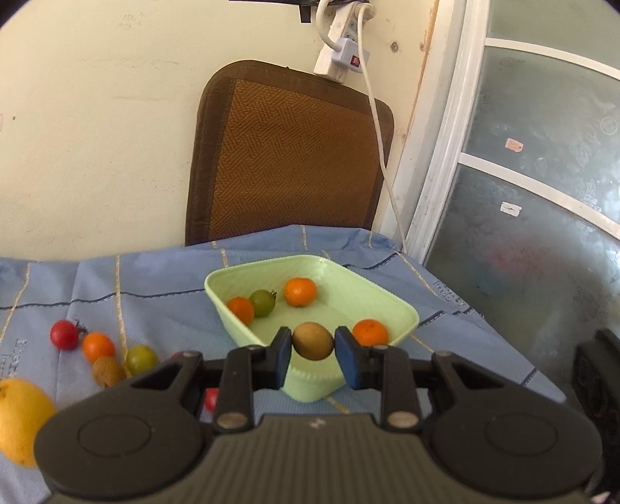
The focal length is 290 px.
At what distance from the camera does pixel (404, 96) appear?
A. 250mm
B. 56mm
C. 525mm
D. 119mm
C
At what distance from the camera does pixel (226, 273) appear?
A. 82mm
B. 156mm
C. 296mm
C
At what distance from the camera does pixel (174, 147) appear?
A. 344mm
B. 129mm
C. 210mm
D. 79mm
A
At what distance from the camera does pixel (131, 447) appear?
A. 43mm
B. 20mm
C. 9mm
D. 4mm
A
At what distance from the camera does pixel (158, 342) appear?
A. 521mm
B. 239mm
B
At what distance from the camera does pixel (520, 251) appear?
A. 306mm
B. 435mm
B
